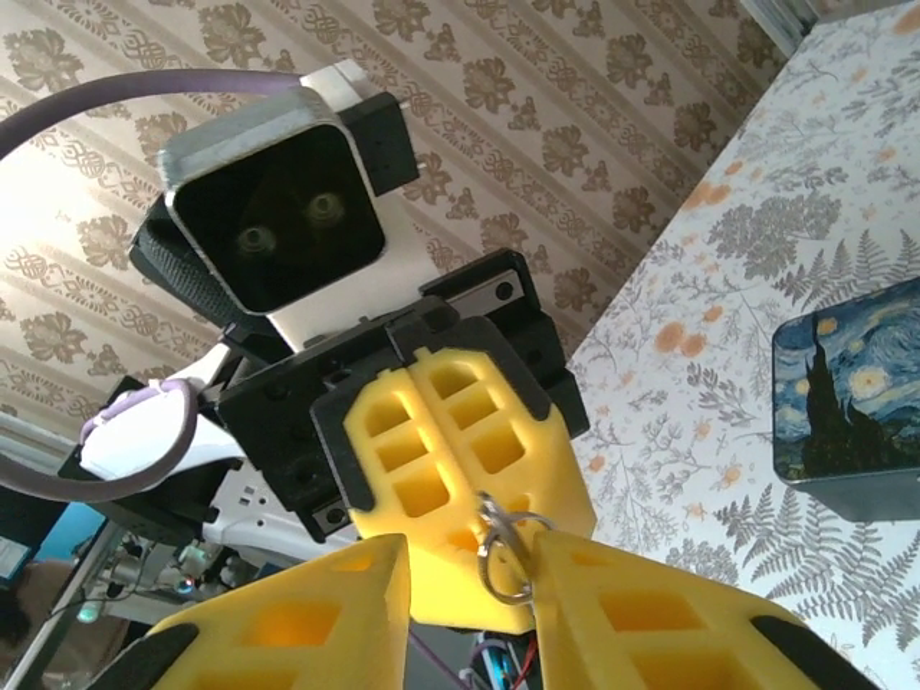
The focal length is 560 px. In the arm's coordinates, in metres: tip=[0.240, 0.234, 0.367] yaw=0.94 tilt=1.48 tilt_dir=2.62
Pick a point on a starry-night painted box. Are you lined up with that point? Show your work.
Starry-night painted box: at (848, 358)
Spot straight below the gripper: below the picture
Error right in the picture ≈ 0.061 m
Error up in the picture ≈ 0.237 m
Picture right, in the arm's axes = (cos(yaw), sin(yaw)) = (cos(0.94), sin(0.94)) = (0.590, 0.808)
Picture up, in the arm's axes = (-sin(yaw), cos(yaw)) = (-0.808, 0.590)
Move = error right × picture right + error up × picture up = 0.061 × (0.590, 0.808) + 0.237 × (-0.808, 0.590) = (-0.156, 0.189) m
Goal = tip + move = (0.240, 0.234) + (-0.156, 0.189) = (0.084, 0.423) m
Length of the move = √((-0.156)² + 0.189²) = 0.245 m
Lined up (within 0.02 m)? 0.245 ≥ 0.02, so no
